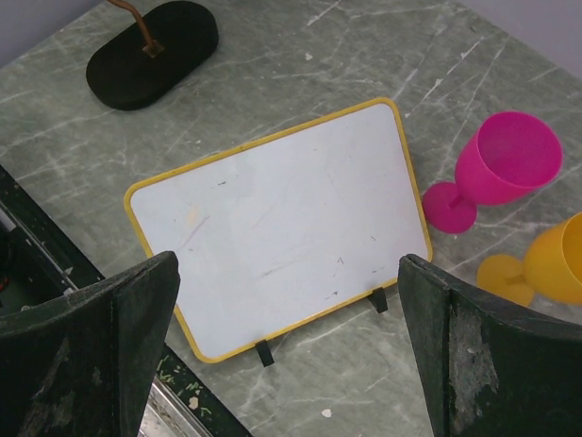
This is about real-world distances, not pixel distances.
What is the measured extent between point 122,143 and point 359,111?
0.342m

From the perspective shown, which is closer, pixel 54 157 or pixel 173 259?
pixel 173 259

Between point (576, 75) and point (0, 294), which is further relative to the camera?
point (576, 75)

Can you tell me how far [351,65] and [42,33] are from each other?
511 millimetres

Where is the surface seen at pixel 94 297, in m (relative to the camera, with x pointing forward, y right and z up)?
(0.093, -0.049, -0.020)

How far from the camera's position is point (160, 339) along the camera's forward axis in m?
0.130

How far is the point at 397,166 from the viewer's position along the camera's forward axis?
1.349 ft

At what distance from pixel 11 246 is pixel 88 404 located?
1.597 ft

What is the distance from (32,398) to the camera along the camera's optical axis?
2.66 inches

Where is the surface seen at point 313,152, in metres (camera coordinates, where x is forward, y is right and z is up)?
(0.387, 0.024, 0.069)

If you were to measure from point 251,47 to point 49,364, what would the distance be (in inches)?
23.38

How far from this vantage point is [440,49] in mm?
587

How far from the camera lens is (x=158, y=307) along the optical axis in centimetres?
12.7

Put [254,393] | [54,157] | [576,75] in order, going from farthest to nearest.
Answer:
[576,75], [54,157], [254,393]

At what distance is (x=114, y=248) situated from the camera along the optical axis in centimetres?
48.0

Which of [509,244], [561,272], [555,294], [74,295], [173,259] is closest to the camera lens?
[74,295]

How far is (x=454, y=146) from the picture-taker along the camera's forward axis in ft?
1.740

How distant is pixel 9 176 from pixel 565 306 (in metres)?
0.755

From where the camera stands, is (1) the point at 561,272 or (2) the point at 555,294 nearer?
(1) the point at 561,272

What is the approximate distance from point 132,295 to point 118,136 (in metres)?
0.491

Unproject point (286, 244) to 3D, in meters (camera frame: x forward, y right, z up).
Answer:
(0.402, -0.005, -0.028)

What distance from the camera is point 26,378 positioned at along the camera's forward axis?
0.216 feet

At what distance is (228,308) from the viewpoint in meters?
0.402
